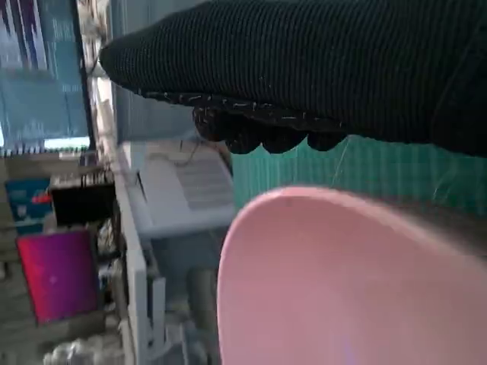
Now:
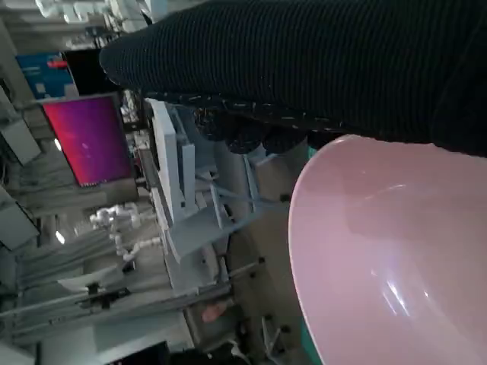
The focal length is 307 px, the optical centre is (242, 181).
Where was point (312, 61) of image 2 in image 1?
on the gripper
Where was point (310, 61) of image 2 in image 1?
on the gripper
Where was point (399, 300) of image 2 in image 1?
out of view
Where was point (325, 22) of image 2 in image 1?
on the gripper
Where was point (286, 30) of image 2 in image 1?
on the gripper
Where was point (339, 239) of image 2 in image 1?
out of view
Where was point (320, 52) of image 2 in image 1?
on the gripper
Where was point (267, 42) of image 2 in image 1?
on the gripper
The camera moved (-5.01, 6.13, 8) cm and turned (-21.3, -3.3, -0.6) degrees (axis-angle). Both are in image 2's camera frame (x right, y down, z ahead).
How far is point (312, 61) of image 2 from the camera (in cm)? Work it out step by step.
Match in image 1: it moves with the camera, so can't triangulate
Estimated depth ≈ 5.9 cm
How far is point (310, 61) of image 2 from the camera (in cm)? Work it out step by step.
Match in image 1: it moves with the camera, so can't triangulate
Estimated depth ≈ 5.9 cm
